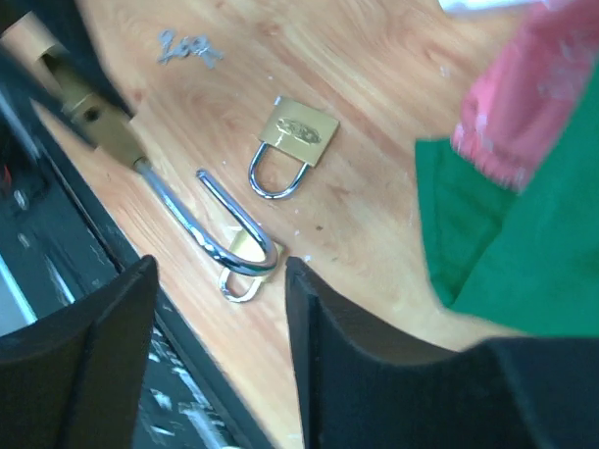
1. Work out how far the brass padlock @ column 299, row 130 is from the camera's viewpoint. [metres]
0.412 m.
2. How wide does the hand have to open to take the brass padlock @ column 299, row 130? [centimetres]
6.1 cm.
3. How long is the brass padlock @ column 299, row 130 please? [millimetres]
97 mm.
